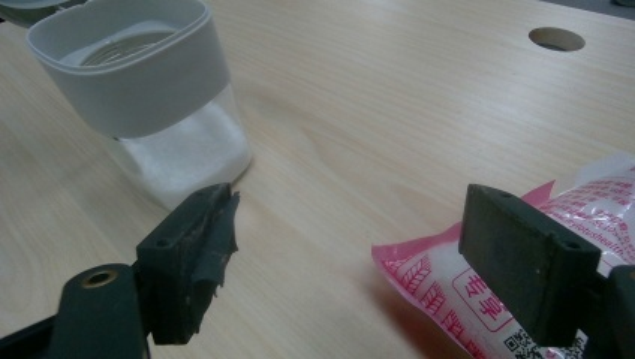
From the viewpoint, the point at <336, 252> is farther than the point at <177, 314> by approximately 12 centimeters.
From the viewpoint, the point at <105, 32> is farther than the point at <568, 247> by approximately 11 centimeters.
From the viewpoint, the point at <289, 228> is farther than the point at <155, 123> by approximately 5 centimeters.
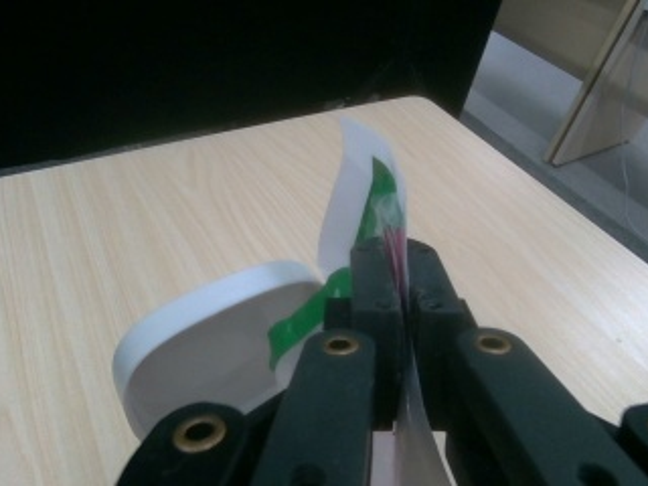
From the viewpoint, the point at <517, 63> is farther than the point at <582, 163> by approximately 59 centimeters.
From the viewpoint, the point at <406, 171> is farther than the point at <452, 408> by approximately 42 centimeters.
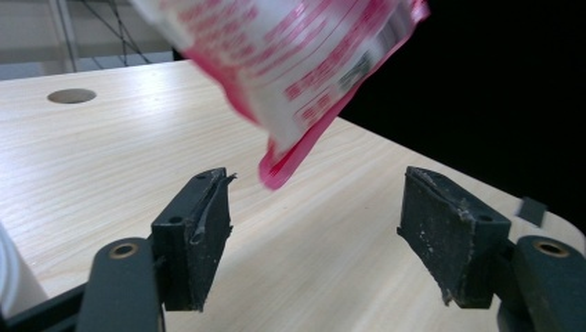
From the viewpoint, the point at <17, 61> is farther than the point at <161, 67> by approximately 75 centimeters.
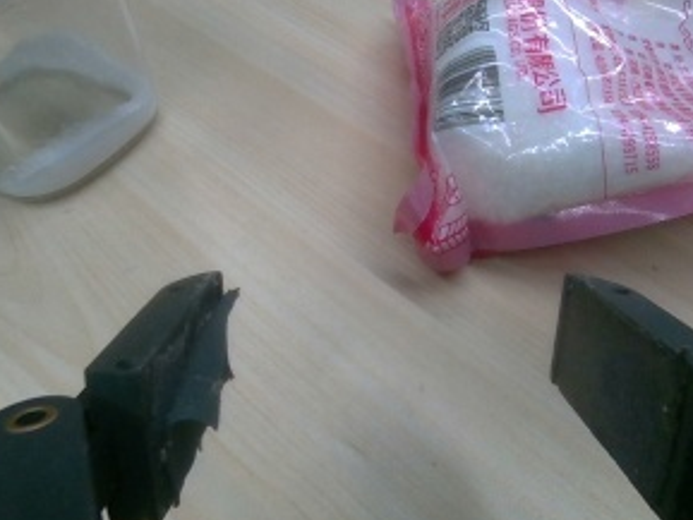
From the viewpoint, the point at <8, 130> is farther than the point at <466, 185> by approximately 5 centimeters.
